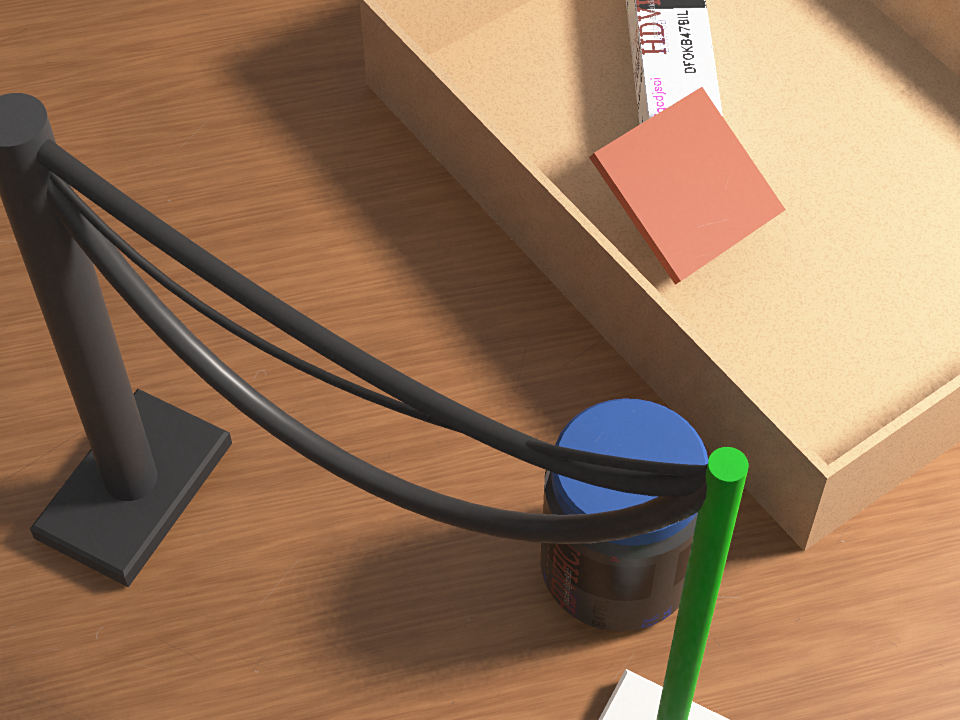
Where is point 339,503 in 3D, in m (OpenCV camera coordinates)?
(-0.074, 0.075, 0.933)

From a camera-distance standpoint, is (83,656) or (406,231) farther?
(406,231)

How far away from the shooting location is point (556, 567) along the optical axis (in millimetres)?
866

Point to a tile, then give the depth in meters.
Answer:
[687,184], 0.981 meters

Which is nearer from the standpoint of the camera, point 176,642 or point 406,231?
point 176,642

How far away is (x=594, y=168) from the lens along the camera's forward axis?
1.054 meters

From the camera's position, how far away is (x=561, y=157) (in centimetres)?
105.9

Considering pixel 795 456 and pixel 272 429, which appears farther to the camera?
pixel 795 456

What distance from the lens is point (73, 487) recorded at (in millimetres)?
922

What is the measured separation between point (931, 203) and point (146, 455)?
47.4 centimetres

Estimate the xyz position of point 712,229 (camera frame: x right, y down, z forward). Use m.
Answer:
(0.128, -0.072, 0.979)

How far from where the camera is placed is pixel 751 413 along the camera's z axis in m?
0.886

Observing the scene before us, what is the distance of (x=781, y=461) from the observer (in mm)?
885

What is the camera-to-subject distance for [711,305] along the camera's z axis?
0.999 m

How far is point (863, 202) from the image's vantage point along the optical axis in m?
1.039

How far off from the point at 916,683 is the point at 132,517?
40.2 centimetres

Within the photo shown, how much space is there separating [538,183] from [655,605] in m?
0.239

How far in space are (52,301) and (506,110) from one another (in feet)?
1.278
